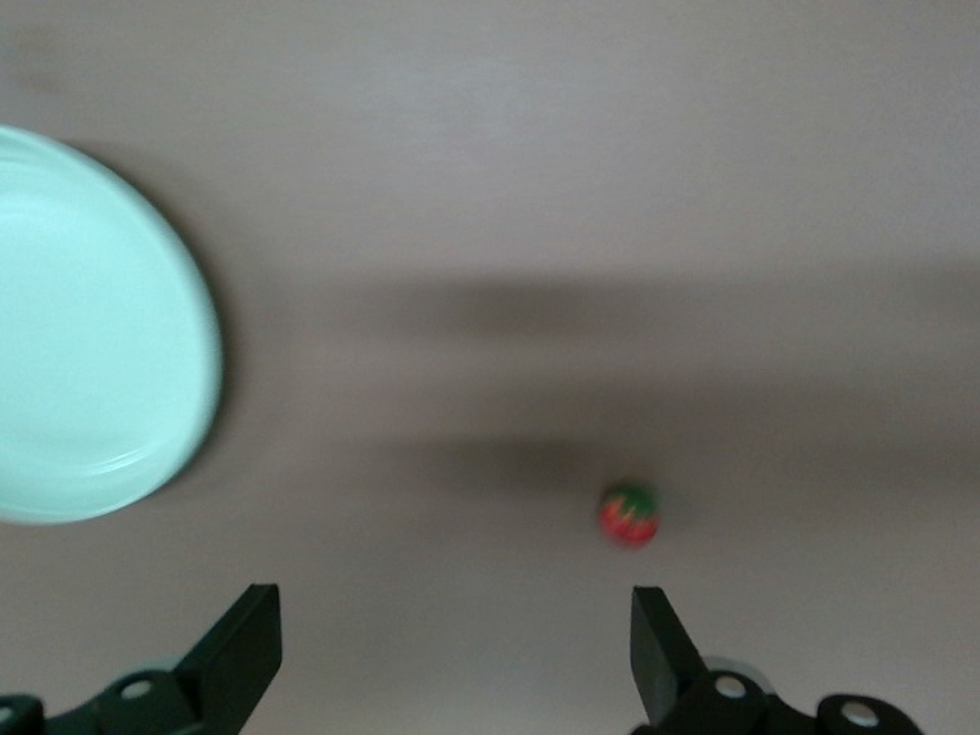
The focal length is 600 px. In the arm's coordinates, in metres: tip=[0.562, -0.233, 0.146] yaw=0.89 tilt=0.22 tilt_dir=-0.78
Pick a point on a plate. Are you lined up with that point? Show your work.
Plate: pixel (111, 340)
Spot straight below the gripper: (481, 401)
Offset right in the image ≈ -0.190 m
Offset up in the image ≈ 0.036 m
Image right, in the arm's axes = (cos(yaw), sin(yaw)) = (cos(0.89), sin(0.89)) = (0.629, 0.777)
Image up, in the arm's axes = (-sin(yaw), cos(yaw)) = (-0.777, 0.629)
Move = offset right × image right + offset up × image up = -0.190 × (0.629, 0.777) + 0.036 × (-0.777, 0.629) = (-0.147, -0.125) m
New position = tip + move = (0.562, -0.233) + (-0.147, -0.125) = (0.415, -0.358) m
Length of the move = √((-0.147)² + (-0.125)²) = 0.193 m
Lined up (within 0.02 m)? 0.193 ≥ 0.02, so no
